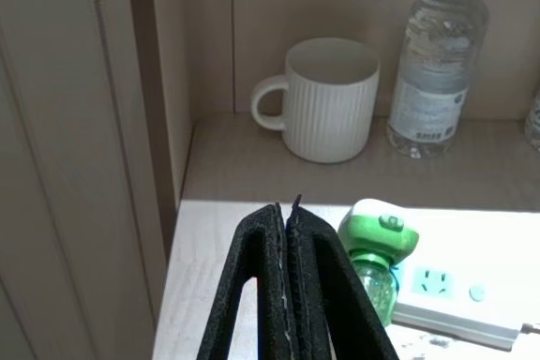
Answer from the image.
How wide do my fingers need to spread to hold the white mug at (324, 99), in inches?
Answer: Approx. 4.5 in.
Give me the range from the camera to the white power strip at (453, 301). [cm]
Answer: Approx. 47.7 cm.
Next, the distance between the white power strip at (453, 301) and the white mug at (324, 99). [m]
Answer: Approx. 0.221 m.
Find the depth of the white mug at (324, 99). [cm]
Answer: Approx. 57.5 cm.
